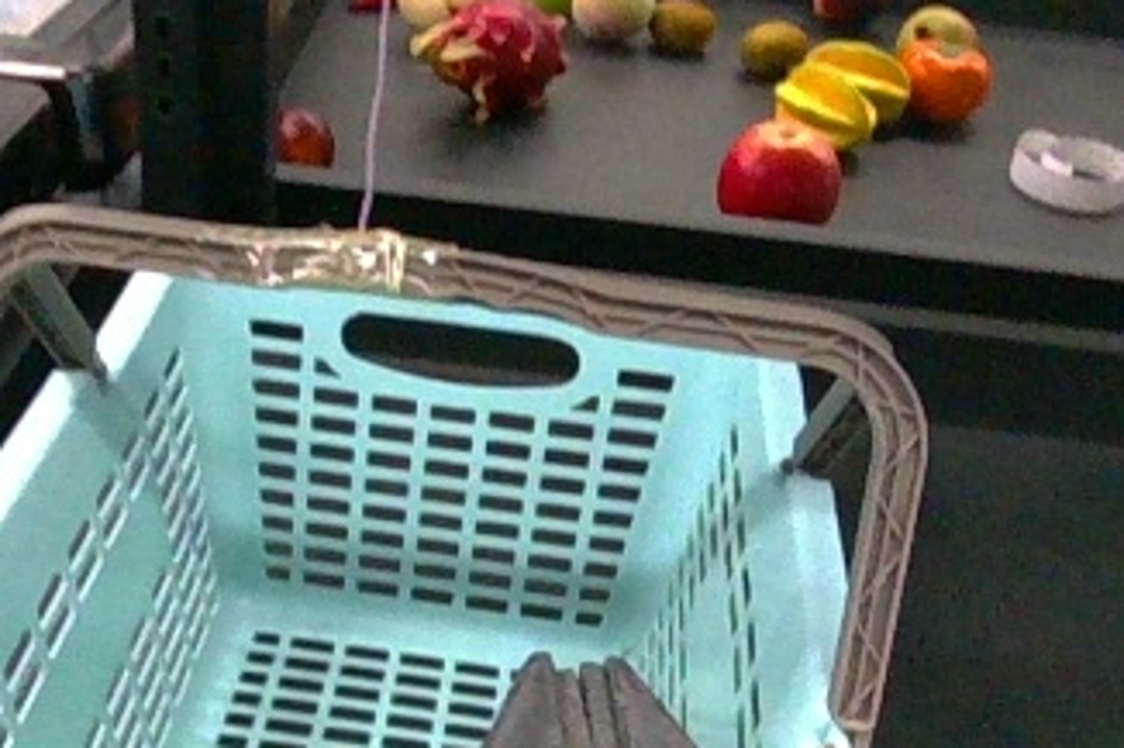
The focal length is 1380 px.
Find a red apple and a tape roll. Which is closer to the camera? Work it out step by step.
Red apple: at (780, 167), depth ≈ 108.4 cm
Tape roll: at (1070, 174), depth ≈ 120.6 cm
Depths: 108.4 < 120.6
Closer to the camera: red apple
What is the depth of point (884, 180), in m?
1.226
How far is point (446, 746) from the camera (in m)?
0.653
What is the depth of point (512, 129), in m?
1.261
